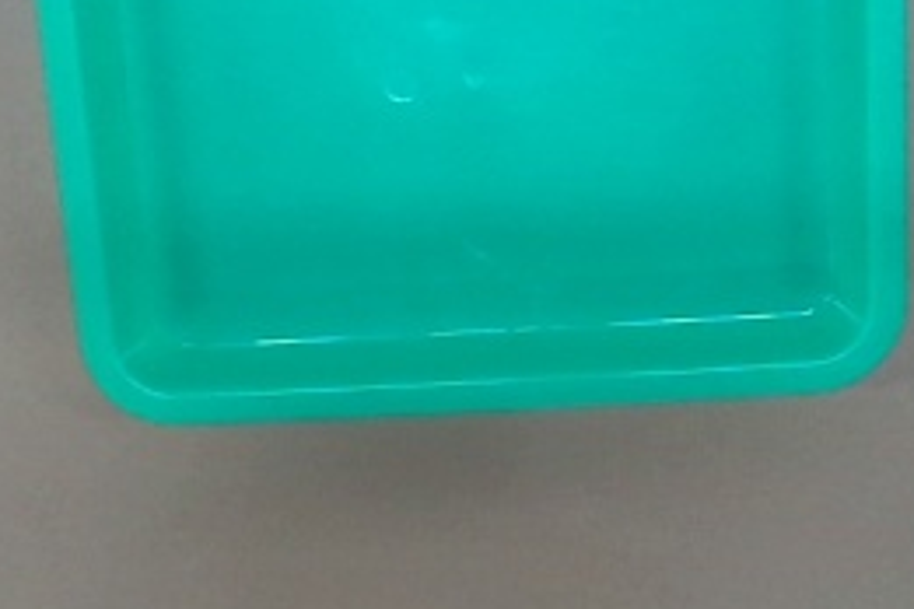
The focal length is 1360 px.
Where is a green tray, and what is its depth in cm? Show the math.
Pixel: (474, 54)
Opposite edges: (50, 92), (900, 46)
Size in the image = √((900 − 50)² + (92 − 46)²) = 851 px
Physical size ≈ 33.3 cm
Distance from the camera = focal length × physical size / size in the image = 1360 × 33.3 / 851 = 53.2 cm
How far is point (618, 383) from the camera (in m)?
0.562
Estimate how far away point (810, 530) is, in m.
0.602
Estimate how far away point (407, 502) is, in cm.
60.7
